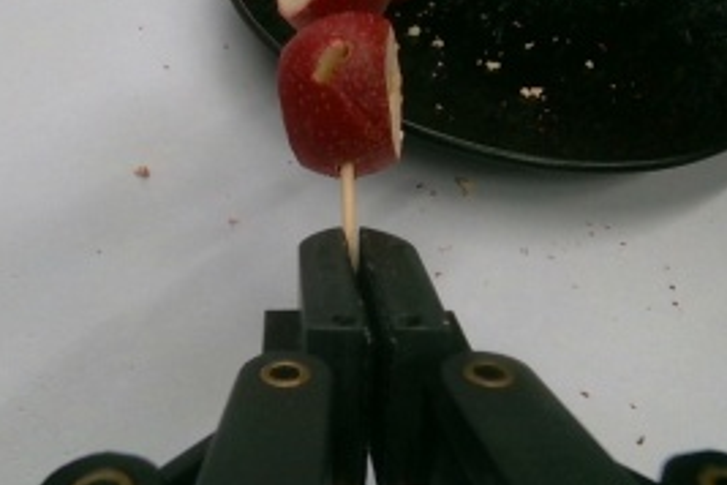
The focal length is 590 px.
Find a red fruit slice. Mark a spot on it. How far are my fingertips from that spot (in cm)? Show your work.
Where the fingertips would meet: pixel (342, 284), depth ≈ 11.4 cm
Red fruit slice: pixel (341, 94), depth ≈ 8.8 cm
Ahead = object depth − fingertip depth = 8.8 − 11.4 = -2.6 cm
Right of the fingertips ≈ -0.2 cm
Down from the fingertips ≈ -3.0 cm
Total distance = √(ahead² + right² + down²) = √((-2.6)² + (-0.2)² + (-3.0)²) = 4.0 cm
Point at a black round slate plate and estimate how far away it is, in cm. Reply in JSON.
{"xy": [622, 14], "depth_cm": 22.3}
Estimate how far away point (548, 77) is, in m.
0.198
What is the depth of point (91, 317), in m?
0.149
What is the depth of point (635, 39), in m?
0.214
